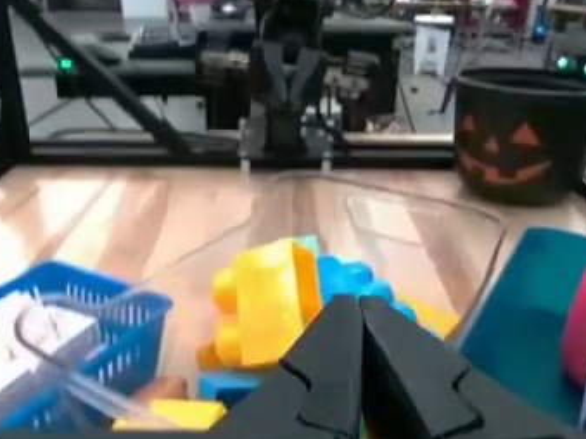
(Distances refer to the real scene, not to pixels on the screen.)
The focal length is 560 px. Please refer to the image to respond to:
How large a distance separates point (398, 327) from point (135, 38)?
1344 millimetres

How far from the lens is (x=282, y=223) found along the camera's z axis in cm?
60.5

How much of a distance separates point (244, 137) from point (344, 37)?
0.54 m

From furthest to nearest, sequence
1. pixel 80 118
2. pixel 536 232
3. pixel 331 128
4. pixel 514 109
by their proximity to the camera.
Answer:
pixel 80 118 → pixel 331 128 → pixel 514 109 → pixel 536 232

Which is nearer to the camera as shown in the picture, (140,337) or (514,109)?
(140,337)

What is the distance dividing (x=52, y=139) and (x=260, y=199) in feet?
1.19

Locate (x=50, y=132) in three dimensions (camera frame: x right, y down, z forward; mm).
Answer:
(-370, -134, 865)

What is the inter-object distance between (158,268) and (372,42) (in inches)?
35.62

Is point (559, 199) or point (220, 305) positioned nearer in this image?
point (220, 305)

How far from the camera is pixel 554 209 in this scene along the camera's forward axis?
2.134ft

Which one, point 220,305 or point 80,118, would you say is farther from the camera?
point 80,118

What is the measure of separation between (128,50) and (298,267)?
116.5 cm

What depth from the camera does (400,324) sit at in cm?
8.9

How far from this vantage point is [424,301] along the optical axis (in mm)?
465

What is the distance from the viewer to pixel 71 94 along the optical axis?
1.12 m

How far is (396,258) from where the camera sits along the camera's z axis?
0.53 metres

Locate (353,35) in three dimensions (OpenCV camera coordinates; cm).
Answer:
(13.3, -40.2, 122.2)

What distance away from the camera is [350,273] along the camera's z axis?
36.9cm

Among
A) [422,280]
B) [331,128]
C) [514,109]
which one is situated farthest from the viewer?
[331,128]

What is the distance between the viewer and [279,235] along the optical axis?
57.4 cm

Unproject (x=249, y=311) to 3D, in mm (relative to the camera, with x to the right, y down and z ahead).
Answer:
(-24, 51, 311)

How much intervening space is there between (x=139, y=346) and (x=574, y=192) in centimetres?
58.2

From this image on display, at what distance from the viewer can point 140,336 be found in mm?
333
